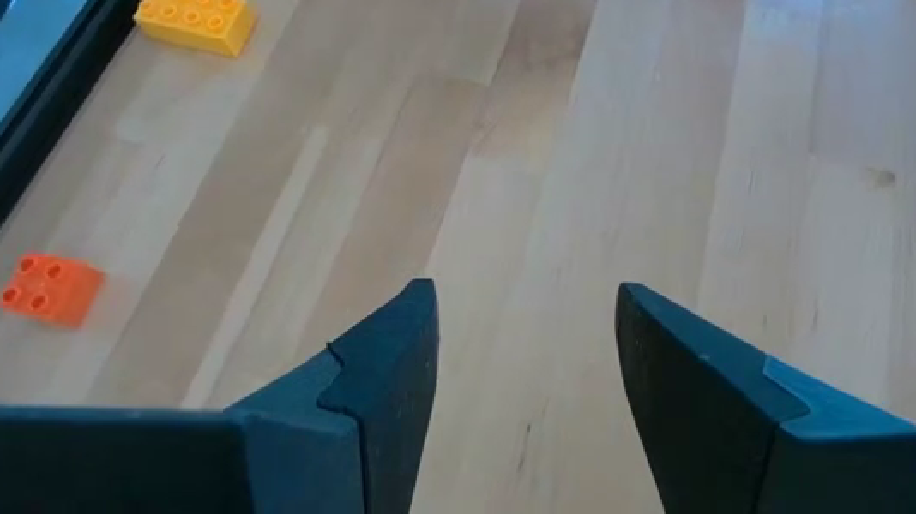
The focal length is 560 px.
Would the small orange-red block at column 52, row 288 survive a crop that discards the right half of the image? yes
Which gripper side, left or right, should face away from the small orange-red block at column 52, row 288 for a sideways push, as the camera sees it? right
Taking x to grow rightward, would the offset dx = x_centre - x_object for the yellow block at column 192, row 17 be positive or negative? positive
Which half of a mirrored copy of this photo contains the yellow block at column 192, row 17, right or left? right
